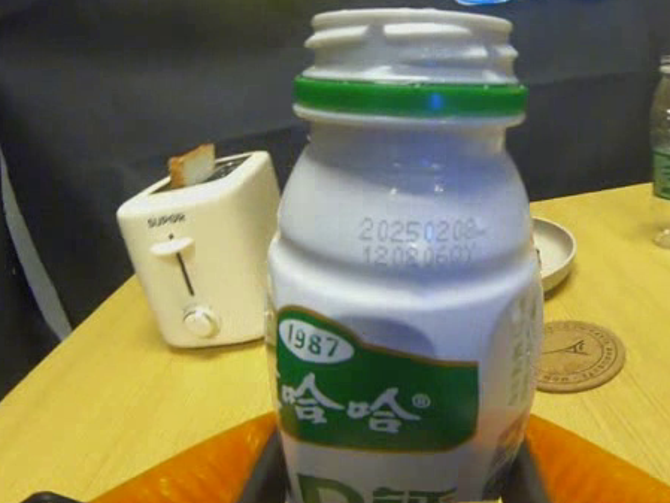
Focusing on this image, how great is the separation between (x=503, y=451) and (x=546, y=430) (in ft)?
0.105

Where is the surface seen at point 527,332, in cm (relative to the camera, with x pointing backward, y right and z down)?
(-8.7, 3.6, 1.8)

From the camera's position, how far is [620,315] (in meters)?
0.356

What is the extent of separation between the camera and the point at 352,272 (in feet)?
0.261

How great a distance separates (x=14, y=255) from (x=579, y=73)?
1053 millimetres

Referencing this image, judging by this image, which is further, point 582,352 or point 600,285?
point 600,285

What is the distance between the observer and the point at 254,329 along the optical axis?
43.5cm

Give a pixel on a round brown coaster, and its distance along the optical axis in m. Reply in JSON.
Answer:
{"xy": [579, 355], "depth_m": 0.319}

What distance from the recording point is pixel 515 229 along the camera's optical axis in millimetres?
82

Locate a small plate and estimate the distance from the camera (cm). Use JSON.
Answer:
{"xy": [552, 250], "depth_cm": 48.2}

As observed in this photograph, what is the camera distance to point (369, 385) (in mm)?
83

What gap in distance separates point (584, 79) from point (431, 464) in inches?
33.22

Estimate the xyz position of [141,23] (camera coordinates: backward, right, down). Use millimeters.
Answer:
(-663, -327, -408)

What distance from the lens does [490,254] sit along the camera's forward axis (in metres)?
0.079

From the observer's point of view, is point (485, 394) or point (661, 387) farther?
point (661, 387)

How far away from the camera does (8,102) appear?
0.686 meters

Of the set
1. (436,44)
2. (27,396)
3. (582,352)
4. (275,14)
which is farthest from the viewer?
(275,14)

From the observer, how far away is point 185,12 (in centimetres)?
66.3

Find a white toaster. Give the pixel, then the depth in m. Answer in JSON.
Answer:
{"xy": [200, 248], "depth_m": 0.397}

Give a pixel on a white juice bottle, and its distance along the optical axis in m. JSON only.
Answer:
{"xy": [399, 308], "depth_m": 0.077}
